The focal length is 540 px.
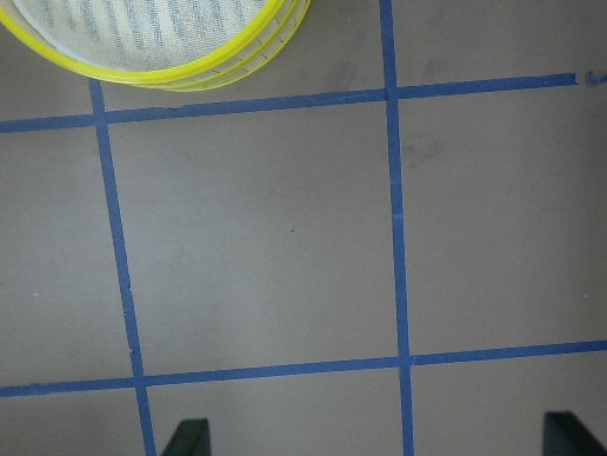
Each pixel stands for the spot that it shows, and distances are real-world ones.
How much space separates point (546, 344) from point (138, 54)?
42.0 cm

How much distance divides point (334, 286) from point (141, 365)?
19.4cm

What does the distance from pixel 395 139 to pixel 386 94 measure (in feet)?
0.12

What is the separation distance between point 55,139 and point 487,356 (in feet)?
1.40

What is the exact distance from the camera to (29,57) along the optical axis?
1.506ft

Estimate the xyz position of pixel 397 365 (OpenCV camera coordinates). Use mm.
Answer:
(87, 127, 500)

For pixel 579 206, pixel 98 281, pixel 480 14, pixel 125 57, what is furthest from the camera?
pixel 98 281

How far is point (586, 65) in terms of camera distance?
43.5 centimetres

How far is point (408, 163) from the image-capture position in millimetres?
460

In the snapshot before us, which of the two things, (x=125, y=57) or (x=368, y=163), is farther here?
(x=368, y=163)

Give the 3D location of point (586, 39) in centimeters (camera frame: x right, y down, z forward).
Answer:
(23.2, -15.5, 43.0)

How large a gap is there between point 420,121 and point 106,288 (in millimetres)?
313

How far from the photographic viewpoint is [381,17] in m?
0.44

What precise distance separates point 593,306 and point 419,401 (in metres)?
0.18

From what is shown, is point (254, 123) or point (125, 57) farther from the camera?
point (254, 123)

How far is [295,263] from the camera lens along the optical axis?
484 millimetres

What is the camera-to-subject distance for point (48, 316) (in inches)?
19.96

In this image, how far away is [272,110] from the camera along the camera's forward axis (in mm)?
456

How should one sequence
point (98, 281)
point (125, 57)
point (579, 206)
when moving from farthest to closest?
point (98, 281) → point (579, 206) → point (125, 57)

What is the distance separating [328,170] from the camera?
1.525 ft

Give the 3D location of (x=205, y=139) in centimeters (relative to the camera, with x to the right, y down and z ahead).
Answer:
(-8.3, -7.5, 46.5)

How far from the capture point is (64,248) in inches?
19.37

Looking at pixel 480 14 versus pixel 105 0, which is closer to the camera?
pixel 105 0
